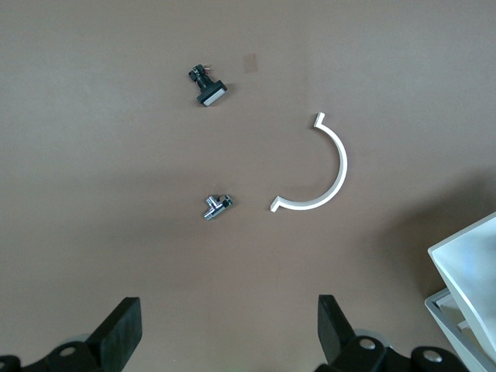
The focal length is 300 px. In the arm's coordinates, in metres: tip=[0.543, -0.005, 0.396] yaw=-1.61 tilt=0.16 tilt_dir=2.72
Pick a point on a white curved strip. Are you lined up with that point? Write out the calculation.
White curved strip: pixel (280, 201)
Spot straight below the gripper: (257, 171)
Error right in the picture ≈ 0.041 m
Error up in the picture ≈ -0.052 m
Picture right, in the arm's axes = (cos(yaw), sin(yaw)) = (cos(-1.61), sin(-1.61)) = (-0.039, -0.999)
Picture up, in the arm's axes = (-sin(yaw), cos(yaw)) = (0.999, -0.039)
Move = error right × picture right + error up × picture up = 0.041 × (-0.039, -0.999) + (-0.052) × (0.999, -0.039) = (-0.054, -0.039) m
New position = tip + move = (0.543, -0.005) + (-0.054, -0.039) = (0.489, -0.044) m
Length of the move = √((-0.054)² + (-0.039)²) = 0.067 m
Lined up (within 0.02 m)? 0.067 ≥ 0.02, so no
